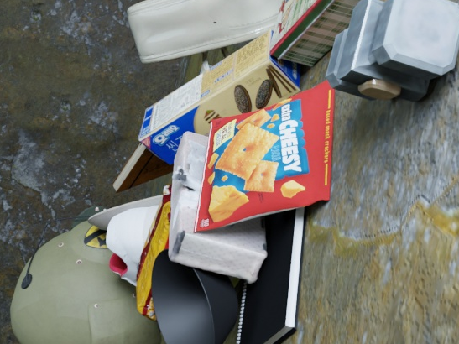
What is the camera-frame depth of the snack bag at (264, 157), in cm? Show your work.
Edge pixels: (326, 82), (195, 230)
True span parallel to the image plane ≈ 18.2 cm
Span in the image = √((326 - 195)² + (230 - 82)²) = 198 px
Focal length ≈ 770 px
Distance = focal length · true span / span in the image = 770 · 18.2 / 198 = 70.8 cm
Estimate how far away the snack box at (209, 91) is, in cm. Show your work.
Edge pixels: (146, 149), (296, 64)
True span parallel to the image plane ≈ 19.7 cm
Span in the image = √((296 - 146)² + (149 - 64)²) = 172 px
Distance = focal length · true span / span in the image = 770 · 19.7 / 172 = 88.2 cm
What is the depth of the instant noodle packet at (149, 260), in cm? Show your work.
Edge pixels: (168, 186), (147, 317)
True span parallel to the image plane ≈ 14.9 cm
Span in the image = √((168 - 147)² + (317 - 186)²) = 133 px
Distance = focal length · true span / span in the image = 770 · 14.9 / 133 = 86.3 cm
